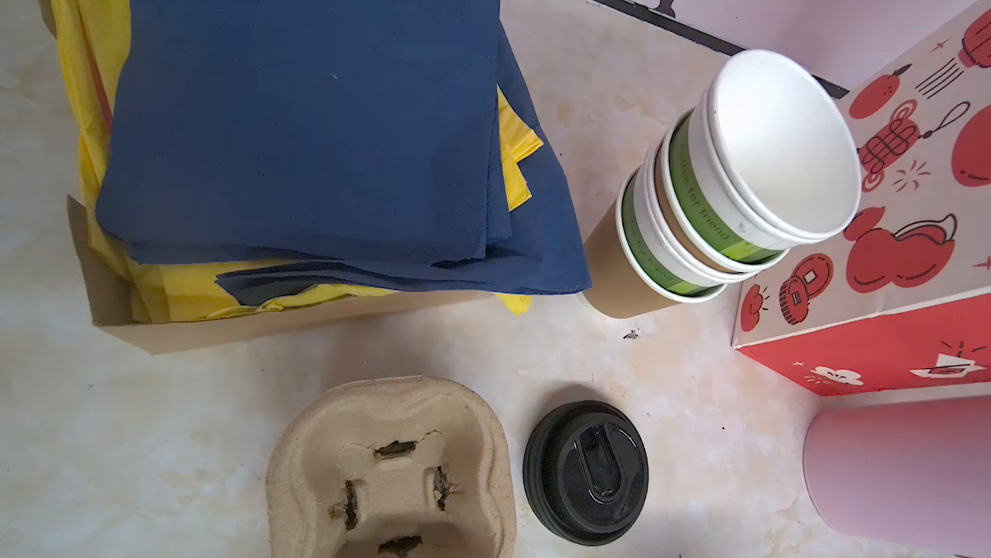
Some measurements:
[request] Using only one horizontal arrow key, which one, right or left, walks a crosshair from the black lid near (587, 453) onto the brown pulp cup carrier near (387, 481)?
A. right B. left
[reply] B
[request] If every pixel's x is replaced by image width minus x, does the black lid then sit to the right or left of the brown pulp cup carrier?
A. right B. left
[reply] B
